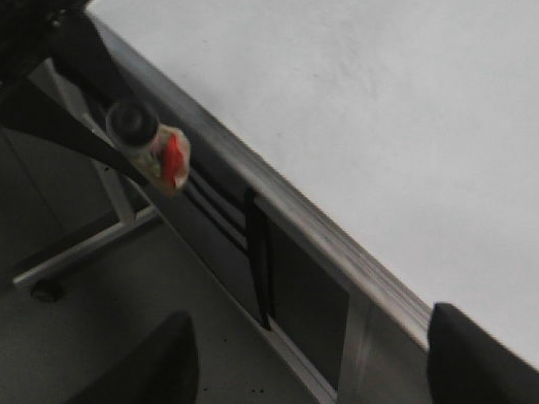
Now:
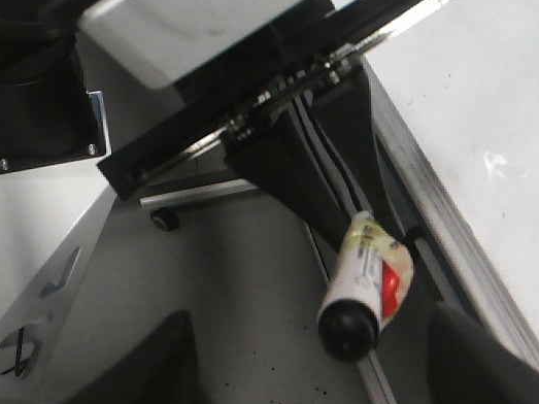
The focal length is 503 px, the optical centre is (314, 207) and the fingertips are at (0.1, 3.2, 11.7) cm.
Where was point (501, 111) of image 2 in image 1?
[252, 55]
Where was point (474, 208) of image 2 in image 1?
[258, 139]
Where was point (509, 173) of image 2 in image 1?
[272, 101]
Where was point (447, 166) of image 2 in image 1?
[229, 115]
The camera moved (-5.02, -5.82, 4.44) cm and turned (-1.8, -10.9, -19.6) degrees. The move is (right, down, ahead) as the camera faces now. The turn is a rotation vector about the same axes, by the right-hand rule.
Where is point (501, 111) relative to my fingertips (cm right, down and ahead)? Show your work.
Same point in image 1: (252, 55)
Lens distortion: small
With the camera's turn undone = (252, 55) rotated by (1.8, 10.9, 19.6) degrees = (404, 41)
Disparity in x = 404 - 501 = -97 px
Pixels from centre = 404 - 314 = 90 px
Depth = (focal length * move right - pixels from centre * move ahead) / disparity = (503 * (-5.02) - 90 * 4.44) / (-97) = (-2525.06 - 399.6) / (-97) = -2924.66 / (-97) = 30.2 cm
Right of the camera = (x - centre x) * depth / focal length = (501 - 314) * 30.2 / 503 = 11.2 cm
Down from the camera = (y - centre y) * depth / focal length = (111 - 207) * 30.2 / 503 = -5.8 cm
Offset = (right, down, depth) - fingertips = (11.2, -5.8, 30.2) - (0.1, 3.2, 11.7) = (11.1, -9.0, 18.5) cm
Would the fingertips close on that exact spot? no
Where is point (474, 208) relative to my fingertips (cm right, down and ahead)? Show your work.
Same point in image 1: (258, 139)
Lens distortion: small
With the camera's turn undone = (258, 139) rotated by (1.8, 10.9, 19.6) degrees = (381, 124)
Disparity in x = 381 - 474 = -93 px
Pixels from centre = 381 - 314 = 67 px
Depth = (focal length * move right - pixels from centre * move ahead) / disparity = (503 * (-5.02) - 67 * 4.44) / (-93) = (-2525.06 - 297.48) / (-93) = -2822.54 / (-93) = 30.3 cm
Right of the camera = (x - centre x) * depth / focal length = (474 - 314) * 30.3 / 503 = 9.6 cm
Down from the camera = (y - centre y) * depth / focal length = (208 - 207) * 30.3 / 503 = 0.1 cm
Offset = (right, down, depth) - fingertips = (9.6, 0.1, 30.3) - (0.1, 3.2, 11.7) = (9.5, -3.1, 18.6) cm
Would the fingertips close on that exact spot? no
